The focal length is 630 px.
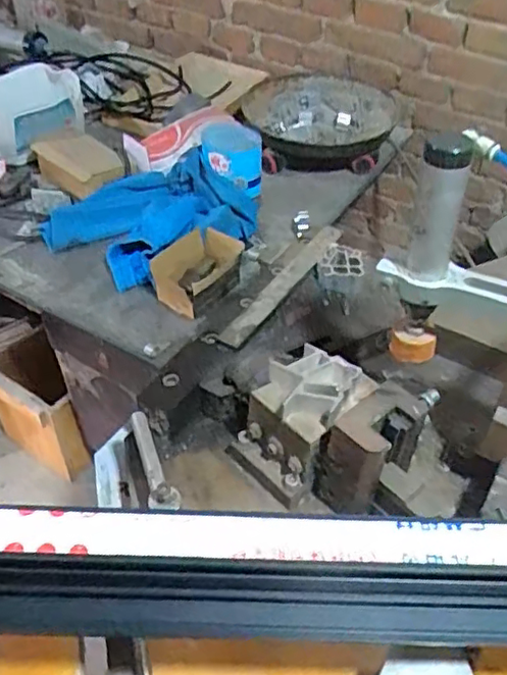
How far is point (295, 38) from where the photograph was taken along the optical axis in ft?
5.004

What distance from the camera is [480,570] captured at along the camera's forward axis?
40.3cm

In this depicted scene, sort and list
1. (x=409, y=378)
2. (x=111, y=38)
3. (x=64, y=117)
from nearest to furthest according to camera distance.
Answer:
(x=409, y=378)
(x=64, y=117)
(x=111, y=38)

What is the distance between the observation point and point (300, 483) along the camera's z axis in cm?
61.9

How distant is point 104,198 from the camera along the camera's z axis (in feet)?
3.958

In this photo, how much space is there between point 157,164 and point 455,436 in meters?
0.847

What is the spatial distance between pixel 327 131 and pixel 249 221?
297 mm

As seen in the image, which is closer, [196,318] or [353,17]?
[196,318]

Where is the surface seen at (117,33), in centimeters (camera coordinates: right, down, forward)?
(-38.1, -85.6, 176.8)

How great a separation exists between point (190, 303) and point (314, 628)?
2.112ft

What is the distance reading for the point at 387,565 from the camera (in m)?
0.398

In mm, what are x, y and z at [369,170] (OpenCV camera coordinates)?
(249, -357, 1335)

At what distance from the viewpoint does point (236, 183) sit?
1.159 m

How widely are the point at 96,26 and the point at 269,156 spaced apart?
832mm

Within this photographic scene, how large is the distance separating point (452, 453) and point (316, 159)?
2.667 ft

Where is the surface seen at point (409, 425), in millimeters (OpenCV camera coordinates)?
(142, 80, 571)

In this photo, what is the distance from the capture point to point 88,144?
1.322 meters

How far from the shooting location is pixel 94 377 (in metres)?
1.371

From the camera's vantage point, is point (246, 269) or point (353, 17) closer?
point (246, 269)

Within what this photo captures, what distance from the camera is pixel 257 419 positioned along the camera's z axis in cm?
63.7

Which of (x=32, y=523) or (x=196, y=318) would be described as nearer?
(x=32, y=523)

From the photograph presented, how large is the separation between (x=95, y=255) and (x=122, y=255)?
0.191 ft

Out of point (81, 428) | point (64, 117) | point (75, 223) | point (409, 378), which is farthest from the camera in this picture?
point (81, 428)
